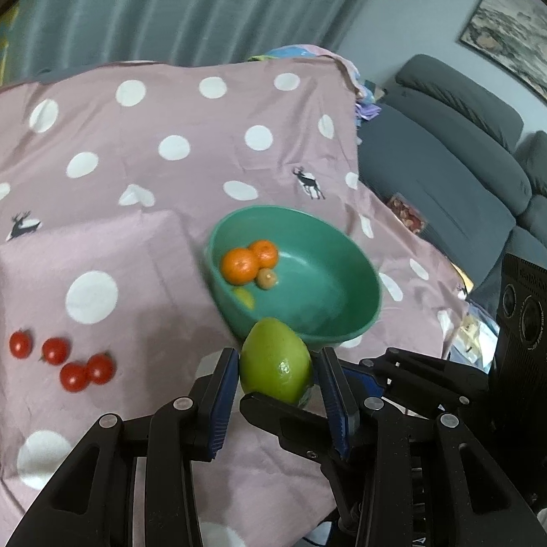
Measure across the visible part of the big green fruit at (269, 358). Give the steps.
Actual size ≈ 3.3 cm
Opposite edges: (241, 351), (311, 368)
Size in the image = √((311 - 241)² + (368 - 351)²) = 72 px
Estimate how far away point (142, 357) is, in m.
0.23
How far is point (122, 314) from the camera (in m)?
0.24
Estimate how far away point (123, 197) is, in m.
0.33
